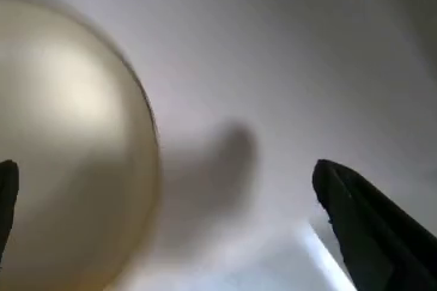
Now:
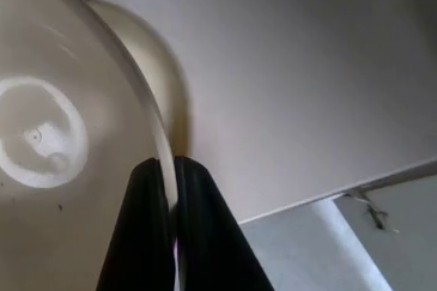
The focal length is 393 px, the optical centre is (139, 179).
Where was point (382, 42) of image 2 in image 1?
[370, 43]
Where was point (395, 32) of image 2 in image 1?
[384, 32]
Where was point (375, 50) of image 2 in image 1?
[363, 53]
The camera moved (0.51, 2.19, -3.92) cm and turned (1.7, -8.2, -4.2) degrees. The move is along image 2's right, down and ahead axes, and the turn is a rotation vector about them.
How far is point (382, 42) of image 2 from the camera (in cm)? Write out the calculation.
In image 1: (370, 43)
Lens distortion: small
With the camera's turn undone = (370, 43) rotated by (-1.7, 8.2, 4.2) degrees = (461, 63)
Parallax in x = 461 − 382 = 79 px
Pixels from centre = 461 − 139 = 322 px
Depth = (focal length × move right − pixels from centre × move ahead) / parallax = (393 × 0.51 − 322 × (-3.92)) / 79 = (200.43 − (-1262.24)) / 79 = 1462.67 / 79 = 18.5 cm
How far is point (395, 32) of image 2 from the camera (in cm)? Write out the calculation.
In image 1: (384, 32)
Lens distortion: small
With the camera's turn undone = (384, 32) rotated by (-1.7, 8.2, 4.2) degrees = (478, 52)
Parallax in x = 478 − 395 = 83 px
Pixels from centre = 478 − 139 = 339 px
Depth = (focal length × move right − pixels from centre × move ahead) / parallax = (393 × 0.51 − 339 × (-3.92)) / 83 = (200.43 − (-1328.88)) / 83 = 1529.31 / 83 = 18.4 cm
